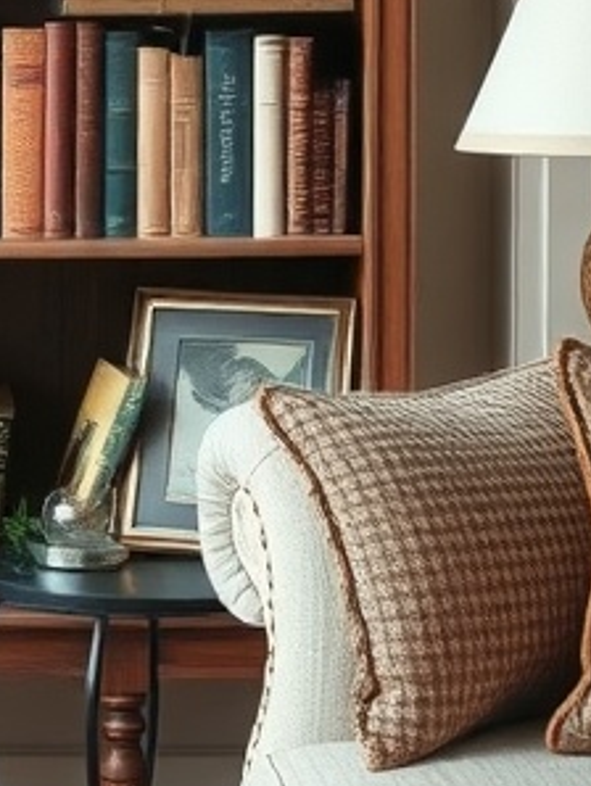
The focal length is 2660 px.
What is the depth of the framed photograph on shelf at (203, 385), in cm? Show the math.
Endpoints: (191, 294), (191, 550)
Actual size ≈ 31.6 cm
Apparent size = 550 - 294 = 256 px
Distance from the camera = focal length * actual size / apparent size = 2660 * 31.6 / 256 = 328.3 cm
